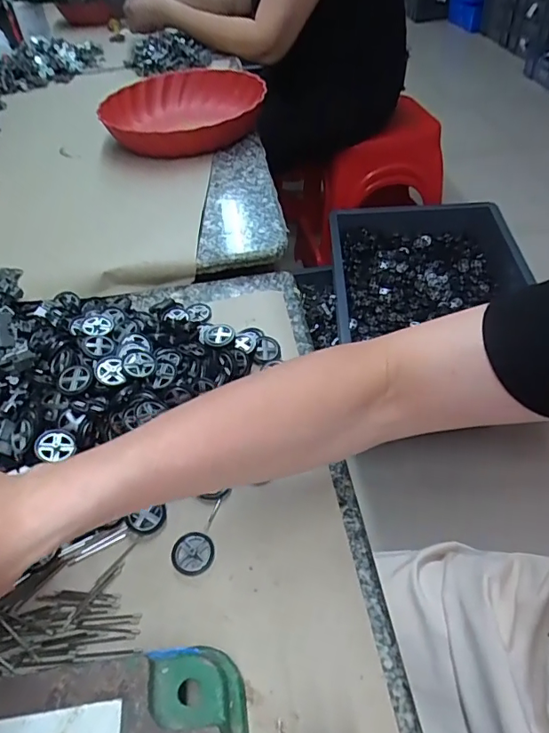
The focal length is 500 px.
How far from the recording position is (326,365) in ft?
0.96

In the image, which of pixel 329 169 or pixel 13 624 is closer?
pixel 13 624

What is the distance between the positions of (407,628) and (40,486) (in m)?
0.36

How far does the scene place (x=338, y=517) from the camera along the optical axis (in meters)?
0.34

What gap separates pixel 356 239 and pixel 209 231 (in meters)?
0.73

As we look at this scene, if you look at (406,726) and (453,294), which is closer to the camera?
(406,726)

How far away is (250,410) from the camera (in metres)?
0.28

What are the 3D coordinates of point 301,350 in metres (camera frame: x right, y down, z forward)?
(0.025, -0.014, 0.456)

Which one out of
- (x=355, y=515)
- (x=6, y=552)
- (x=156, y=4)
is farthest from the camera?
(x=156, y=4)

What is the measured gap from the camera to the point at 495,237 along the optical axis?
1190 mm

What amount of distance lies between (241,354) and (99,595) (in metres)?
0.21

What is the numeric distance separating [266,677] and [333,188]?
4.223ft

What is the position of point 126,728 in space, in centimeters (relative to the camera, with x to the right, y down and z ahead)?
(-6.9, 17.0, 23.3)

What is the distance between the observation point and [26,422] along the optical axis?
1.182 ft

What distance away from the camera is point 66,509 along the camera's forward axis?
0.804ft

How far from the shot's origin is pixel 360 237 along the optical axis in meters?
1.23

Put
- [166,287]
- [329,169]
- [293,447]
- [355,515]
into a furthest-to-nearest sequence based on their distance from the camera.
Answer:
[329,169] → [166,287] → [355,515] → [293,447]

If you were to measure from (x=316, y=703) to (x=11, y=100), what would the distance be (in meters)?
1.09

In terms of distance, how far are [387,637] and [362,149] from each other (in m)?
1.18

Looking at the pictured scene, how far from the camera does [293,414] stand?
10.84 inches

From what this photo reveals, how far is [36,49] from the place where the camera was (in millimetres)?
976

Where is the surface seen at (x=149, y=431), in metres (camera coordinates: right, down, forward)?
(-0.070, 0.036, 0.277)

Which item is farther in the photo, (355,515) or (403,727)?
(355,515)
